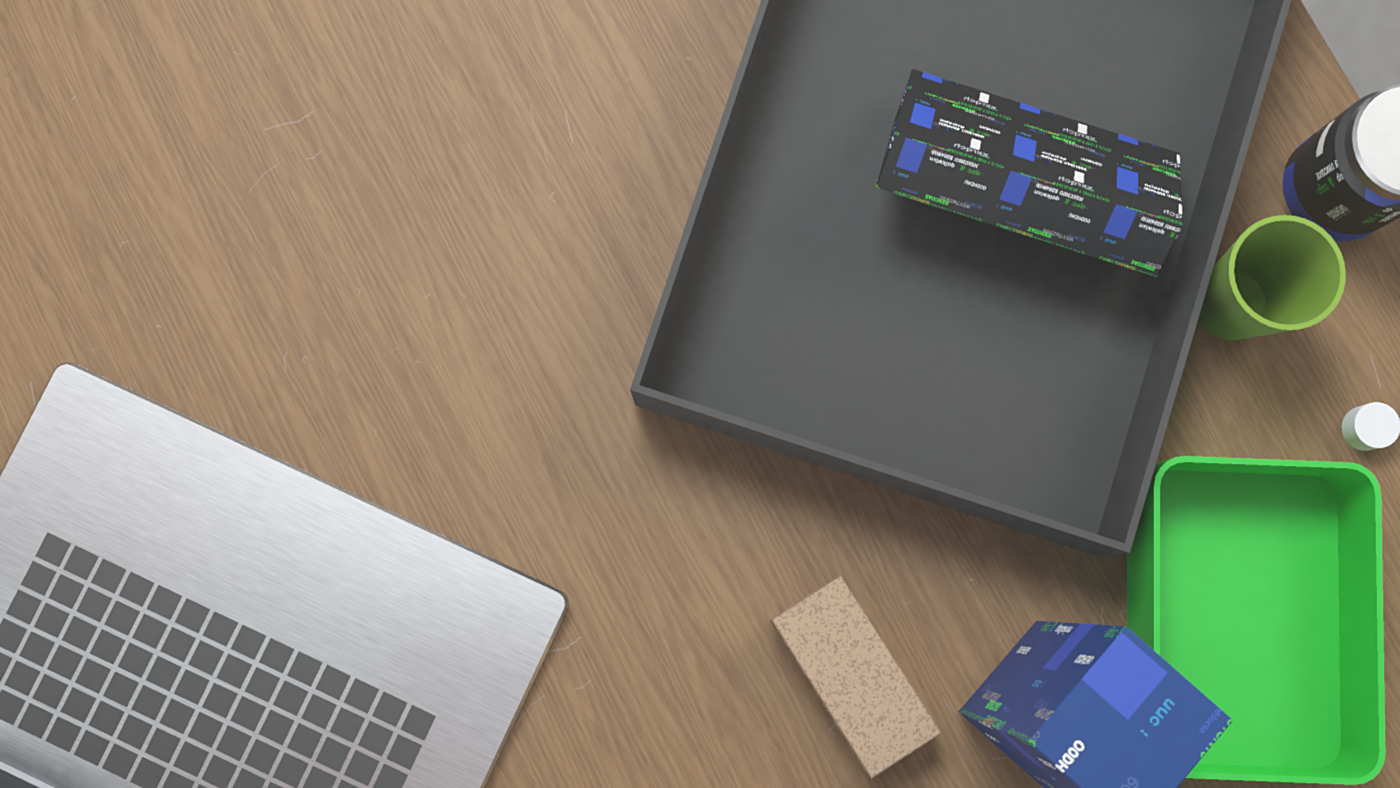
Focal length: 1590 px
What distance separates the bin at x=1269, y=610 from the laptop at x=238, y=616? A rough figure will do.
Approx. 63 centimetres
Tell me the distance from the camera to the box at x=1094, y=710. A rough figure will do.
Approx. 76 centimetres
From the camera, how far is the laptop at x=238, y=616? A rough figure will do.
Approx. 96 centimetres
